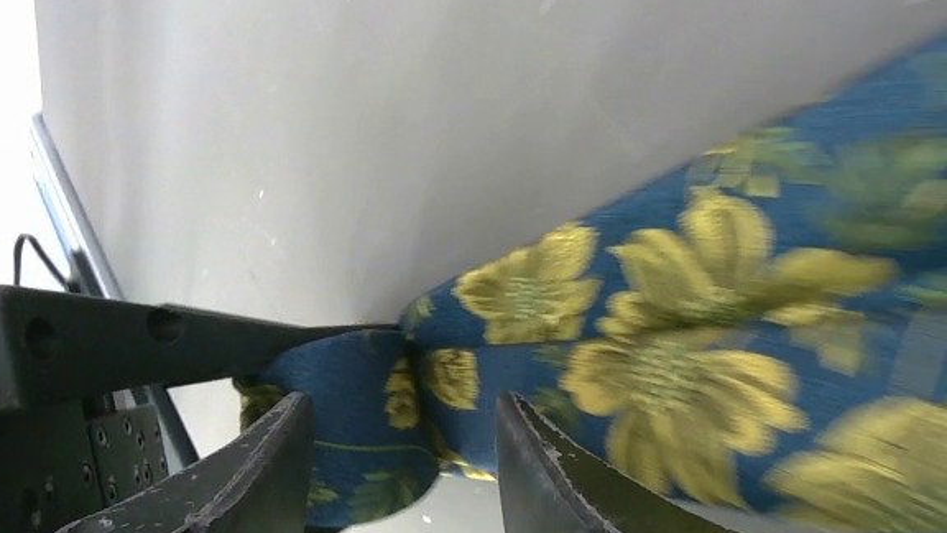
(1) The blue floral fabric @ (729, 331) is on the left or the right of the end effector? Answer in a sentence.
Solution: Relative to the end effector, the blue floral fabric falls on the right.
